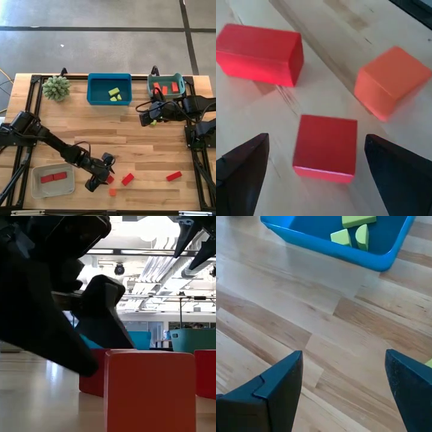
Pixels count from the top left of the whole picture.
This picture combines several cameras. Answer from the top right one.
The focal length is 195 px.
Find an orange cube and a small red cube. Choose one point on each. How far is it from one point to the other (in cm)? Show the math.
Orange cube: pixel (392, 81), depth ≈ 11.0 cm
Small red cube: pixel (325, 147), depth ≈ 9.7 cm
Offset across the image ≈ 5.3 cm
Depth offset = 11.0 - 9.7 = 1.3 cm
Total distance = √(offset across the image² + depth offset²) = √(5.3² + 1.3²) = 5.5 cm
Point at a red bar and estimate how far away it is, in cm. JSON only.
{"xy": [258, 54], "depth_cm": 13.1}
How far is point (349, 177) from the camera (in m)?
0.092
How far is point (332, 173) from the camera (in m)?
0.092
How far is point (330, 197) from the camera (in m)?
0.113
